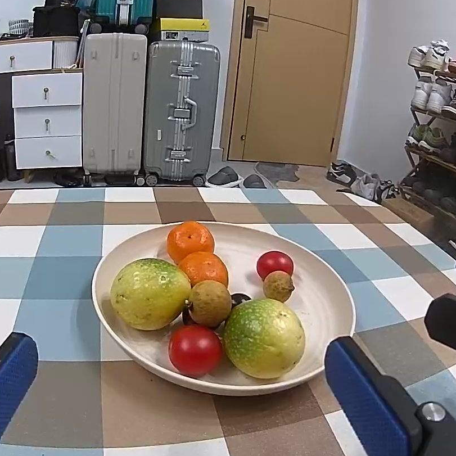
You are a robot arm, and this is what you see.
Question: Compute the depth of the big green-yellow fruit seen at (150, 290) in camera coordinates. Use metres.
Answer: About 0.241 m.

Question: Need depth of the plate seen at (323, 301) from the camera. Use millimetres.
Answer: About 298 mm.

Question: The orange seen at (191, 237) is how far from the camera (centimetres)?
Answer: About 33.8 cm.

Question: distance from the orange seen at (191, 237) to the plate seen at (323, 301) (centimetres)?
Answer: About 14.1 cm.

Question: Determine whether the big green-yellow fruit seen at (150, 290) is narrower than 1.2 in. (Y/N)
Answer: N.

